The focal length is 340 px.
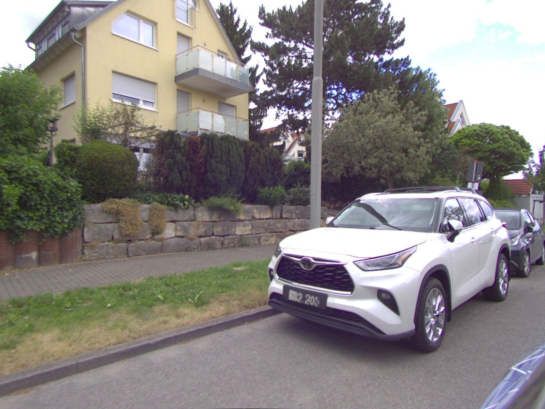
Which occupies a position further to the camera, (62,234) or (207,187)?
(207,187)

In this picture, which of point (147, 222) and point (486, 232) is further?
point (147, 222)

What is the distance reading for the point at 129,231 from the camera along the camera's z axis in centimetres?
778

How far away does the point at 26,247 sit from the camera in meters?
6.37

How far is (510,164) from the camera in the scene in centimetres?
3008

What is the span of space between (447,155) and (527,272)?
1791 cm

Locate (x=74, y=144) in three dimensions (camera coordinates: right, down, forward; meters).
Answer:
(-4.80, -1.41, 7.89)

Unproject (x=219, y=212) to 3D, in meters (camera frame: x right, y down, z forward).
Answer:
(-1.55, 0.24, 9.78)

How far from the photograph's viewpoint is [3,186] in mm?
5735

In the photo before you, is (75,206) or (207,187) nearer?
(75,206)

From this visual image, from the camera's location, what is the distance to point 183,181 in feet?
30.4

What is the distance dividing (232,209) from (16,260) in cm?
524

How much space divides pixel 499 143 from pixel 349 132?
81.4 ft

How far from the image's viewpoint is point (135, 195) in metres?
8.49

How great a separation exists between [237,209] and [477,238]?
21.1 feet

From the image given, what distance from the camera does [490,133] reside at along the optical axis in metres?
30.8

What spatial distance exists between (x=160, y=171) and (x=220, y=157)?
1.78 metres

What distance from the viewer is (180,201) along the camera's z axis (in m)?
8.85

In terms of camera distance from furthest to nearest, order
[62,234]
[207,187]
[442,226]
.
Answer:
[207,187] > [62,234] > [442,226]

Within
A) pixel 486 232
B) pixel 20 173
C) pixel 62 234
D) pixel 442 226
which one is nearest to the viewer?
pixel 442 226

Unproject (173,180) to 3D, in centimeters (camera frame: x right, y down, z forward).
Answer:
(-264, -63, 887)

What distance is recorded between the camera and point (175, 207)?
8.83 metres

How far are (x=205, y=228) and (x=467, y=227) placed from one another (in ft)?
21.4
